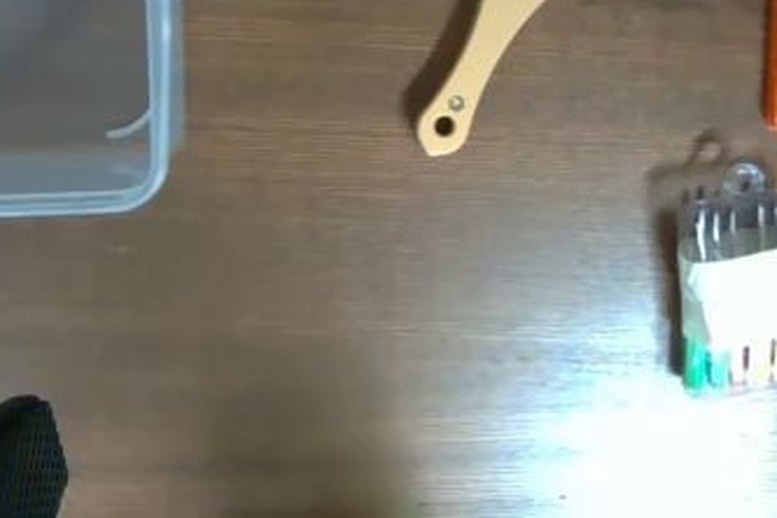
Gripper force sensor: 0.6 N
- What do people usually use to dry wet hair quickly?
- A hair dryer
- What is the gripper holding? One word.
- Nothing
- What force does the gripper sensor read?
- 0.6 N
- In order to align with the marker pack @ column 750, row 290, should the arm translate left or right?
- Right.
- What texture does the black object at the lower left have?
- It has a fine, mesh-like or ridged texture.
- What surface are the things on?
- They are on a brown surface with a wood-grain look.
